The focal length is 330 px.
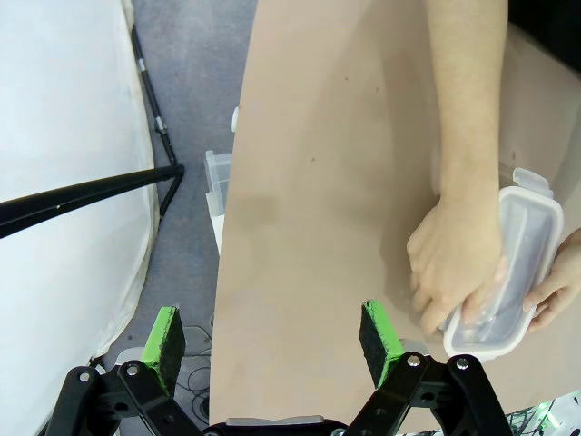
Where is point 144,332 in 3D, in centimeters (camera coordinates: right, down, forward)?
(-63.5, 47.9, 128.3)

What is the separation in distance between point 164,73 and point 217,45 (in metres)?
0.22

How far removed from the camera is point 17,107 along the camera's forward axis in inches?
18.74

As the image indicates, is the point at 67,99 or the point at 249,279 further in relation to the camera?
the point at 67,99

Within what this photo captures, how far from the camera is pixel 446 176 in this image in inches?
10.02

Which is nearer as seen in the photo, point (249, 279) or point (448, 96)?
point (448, 96)

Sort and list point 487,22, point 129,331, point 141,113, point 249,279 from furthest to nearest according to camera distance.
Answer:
point 129,331 > point 141,113 > point 249,279 > point 487,22

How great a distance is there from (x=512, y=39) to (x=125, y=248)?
3.760 ft

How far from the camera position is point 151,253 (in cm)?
121.9

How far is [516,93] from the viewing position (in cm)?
30.4

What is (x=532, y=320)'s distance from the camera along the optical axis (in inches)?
12.70

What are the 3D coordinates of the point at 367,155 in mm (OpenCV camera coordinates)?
(74, -65, 310)

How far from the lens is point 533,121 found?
1.029 ft

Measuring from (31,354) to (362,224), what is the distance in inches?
34.55

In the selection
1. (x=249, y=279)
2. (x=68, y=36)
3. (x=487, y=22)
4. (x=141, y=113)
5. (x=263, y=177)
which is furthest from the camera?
(x=141, y=113)

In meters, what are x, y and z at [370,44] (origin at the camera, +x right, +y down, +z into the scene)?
(0.078, -0.175, 0.284)

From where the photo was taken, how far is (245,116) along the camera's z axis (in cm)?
29.2

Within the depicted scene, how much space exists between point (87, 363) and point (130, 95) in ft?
3.50

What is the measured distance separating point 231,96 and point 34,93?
70.5cm

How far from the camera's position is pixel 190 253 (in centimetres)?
122.0

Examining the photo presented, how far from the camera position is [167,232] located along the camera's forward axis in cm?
120.0

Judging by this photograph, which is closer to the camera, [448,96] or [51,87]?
[448,96]

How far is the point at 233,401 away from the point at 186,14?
124.2 cm
